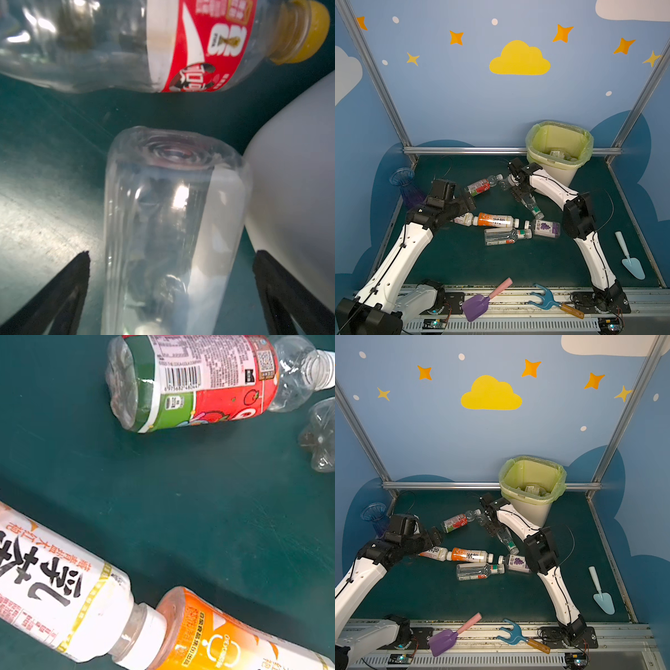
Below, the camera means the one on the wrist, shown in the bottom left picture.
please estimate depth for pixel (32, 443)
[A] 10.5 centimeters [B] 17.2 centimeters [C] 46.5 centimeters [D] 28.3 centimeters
D
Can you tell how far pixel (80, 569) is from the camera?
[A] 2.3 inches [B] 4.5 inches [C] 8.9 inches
C
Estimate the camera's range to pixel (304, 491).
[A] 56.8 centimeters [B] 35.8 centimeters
B
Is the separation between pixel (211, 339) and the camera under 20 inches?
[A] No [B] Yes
B
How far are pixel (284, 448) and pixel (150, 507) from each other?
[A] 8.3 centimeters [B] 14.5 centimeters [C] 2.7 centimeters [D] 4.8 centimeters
B
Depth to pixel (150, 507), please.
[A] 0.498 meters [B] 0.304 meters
B
